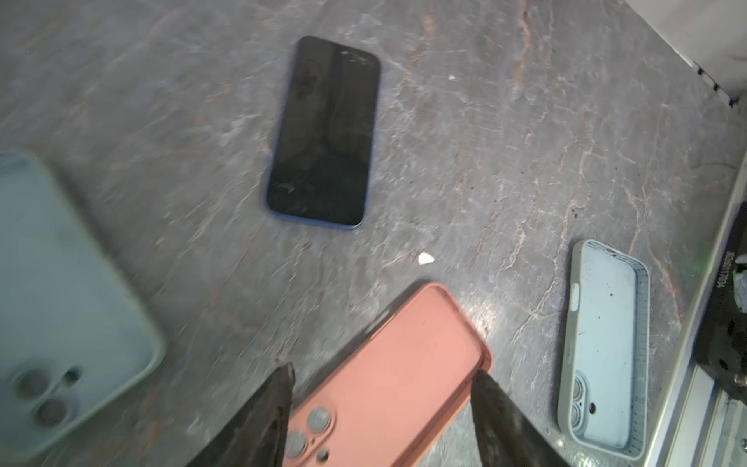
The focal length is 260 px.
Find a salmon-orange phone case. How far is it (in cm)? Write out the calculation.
Position in the image: (382, 407)
Endpoints: (347, 359), (430, 445)
Size in the image = √((430 - 347)² + (445 - 359)²) = 120 px
True size ≈ 7.6 cm
Depth = focal length × true size / size in the image = 260 × 7.6 / 120 = 16.5 cm
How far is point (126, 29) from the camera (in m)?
0.192
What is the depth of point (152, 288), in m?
0.162
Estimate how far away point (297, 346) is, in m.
0.173
